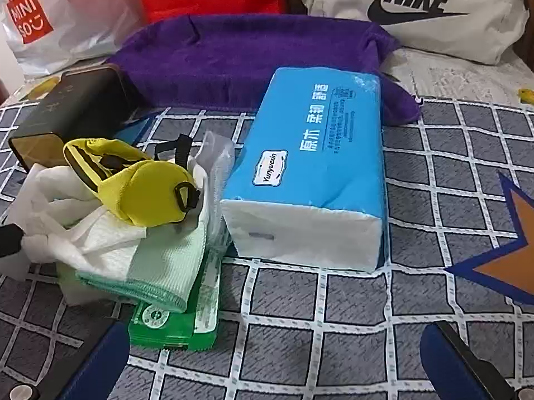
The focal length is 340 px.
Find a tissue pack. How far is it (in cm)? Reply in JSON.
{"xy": [303, 199], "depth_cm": 17.4}
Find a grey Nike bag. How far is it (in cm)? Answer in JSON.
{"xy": [439, 0], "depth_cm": 35.1}
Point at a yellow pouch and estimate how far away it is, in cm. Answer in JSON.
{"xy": [148, 192], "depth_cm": 18.9}
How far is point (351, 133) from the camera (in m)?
0.201
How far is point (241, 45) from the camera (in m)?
0.429
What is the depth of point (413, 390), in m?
0.142
